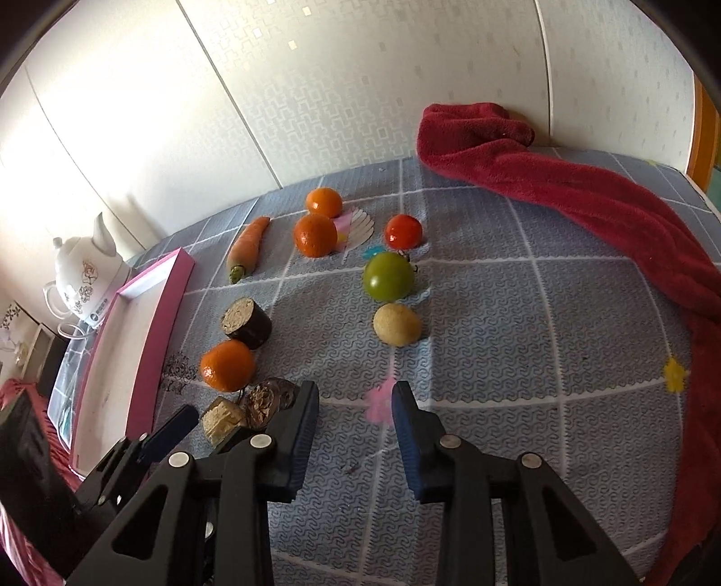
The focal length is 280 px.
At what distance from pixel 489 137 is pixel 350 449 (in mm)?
276

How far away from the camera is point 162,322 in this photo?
0.817ft

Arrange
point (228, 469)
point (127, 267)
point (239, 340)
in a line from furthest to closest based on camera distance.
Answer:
point (127, 267)
point (239, 340)
point (228, 469)

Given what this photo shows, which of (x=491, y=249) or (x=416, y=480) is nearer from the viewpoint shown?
(x=416, y=480)

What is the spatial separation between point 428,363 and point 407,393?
5.4 cm

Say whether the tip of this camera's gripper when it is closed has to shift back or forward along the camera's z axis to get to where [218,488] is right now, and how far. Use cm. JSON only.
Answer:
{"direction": "back", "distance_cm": 6.5}

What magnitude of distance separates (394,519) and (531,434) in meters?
0.085

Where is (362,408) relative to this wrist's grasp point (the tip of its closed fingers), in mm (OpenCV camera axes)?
(3, 18, 28)

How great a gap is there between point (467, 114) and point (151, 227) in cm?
57.9

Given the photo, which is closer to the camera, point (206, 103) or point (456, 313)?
point (456, 313)

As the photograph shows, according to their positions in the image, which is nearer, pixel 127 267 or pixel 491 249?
pixel 491 249

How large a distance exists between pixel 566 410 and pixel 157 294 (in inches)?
18.04

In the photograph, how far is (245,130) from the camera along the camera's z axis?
0.957ft

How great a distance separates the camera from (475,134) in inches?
7.63

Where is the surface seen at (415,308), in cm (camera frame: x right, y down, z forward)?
(4.1, -0.5, 18.2)

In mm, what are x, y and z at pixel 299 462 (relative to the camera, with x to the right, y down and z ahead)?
(-18, 47, 78)

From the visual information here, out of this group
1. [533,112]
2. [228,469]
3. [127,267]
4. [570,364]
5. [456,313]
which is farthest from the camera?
[127,267]

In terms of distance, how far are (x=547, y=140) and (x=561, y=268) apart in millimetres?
240

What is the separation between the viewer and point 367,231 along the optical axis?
0.802 feet

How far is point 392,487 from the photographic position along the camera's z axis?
0.125m

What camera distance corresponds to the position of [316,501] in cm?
13.1

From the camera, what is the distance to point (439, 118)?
199 mm

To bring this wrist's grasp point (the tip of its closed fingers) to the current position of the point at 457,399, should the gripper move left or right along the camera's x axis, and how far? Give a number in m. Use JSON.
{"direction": "right", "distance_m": 0.055}

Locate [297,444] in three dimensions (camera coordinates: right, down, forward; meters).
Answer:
(-0.019, 0.042, 0.081)

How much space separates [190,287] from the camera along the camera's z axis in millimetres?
296

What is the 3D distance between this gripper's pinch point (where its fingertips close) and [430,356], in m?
0.053

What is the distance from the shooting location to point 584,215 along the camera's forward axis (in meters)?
0.155
